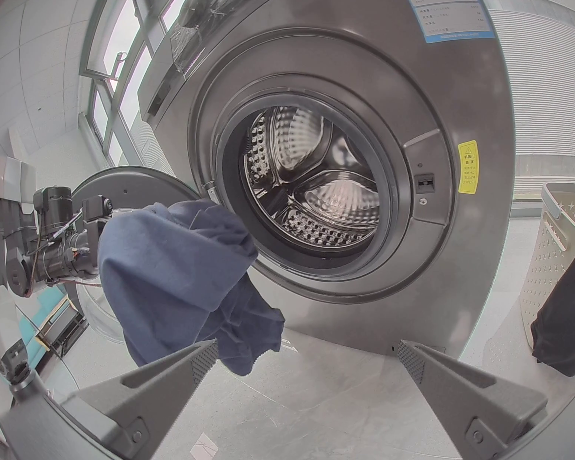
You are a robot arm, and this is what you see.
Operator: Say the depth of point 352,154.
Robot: 46.6 cm
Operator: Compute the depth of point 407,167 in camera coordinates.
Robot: 18.3 cm
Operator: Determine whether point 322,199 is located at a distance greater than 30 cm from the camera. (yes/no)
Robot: Yes
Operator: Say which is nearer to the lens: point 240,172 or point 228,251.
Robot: Point 228,251
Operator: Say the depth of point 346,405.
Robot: 35.0 cm
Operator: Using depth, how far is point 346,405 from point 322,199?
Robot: 59.9 cm
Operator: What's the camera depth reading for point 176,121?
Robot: 32.4 cm
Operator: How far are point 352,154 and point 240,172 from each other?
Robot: 28.3 cm
